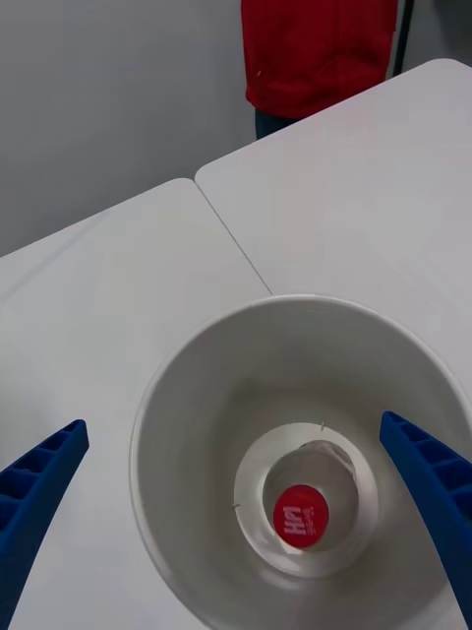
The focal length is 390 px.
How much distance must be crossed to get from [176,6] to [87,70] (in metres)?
0.341

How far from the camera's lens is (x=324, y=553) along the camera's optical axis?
14.96 inches

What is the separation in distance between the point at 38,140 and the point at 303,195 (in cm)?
103.2

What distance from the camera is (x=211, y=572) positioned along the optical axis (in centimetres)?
25.8

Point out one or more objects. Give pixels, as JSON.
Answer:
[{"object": "plastic bottle", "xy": [300, 518]}]

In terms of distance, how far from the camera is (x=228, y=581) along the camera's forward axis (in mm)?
268

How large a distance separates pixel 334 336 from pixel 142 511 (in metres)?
0.182

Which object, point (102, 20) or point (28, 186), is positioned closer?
point (102, 20)

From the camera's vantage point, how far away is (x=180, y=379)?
286 millimetres

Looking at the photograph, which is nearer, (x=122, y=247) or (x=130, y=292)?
(x=130, y=292)

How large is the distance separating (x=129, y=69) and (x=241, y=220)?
36.81 inches

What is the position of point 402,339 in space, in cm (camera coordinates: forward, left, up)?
(25.5, -11.3, -1.4)

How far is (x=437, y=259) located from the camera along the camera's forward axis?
0.545 m

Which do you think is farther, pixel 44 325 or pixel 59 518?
pixel 44 325

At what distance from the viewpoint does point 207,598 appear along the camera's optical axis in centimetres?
21.4

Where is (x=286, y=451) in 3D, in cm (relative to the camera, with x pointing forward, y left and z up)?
(43.7, -6.2, -15.1)

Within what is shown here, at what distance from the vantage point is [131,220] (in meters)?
0.704

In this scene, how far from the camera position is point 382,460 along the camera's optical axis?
1.298 ft
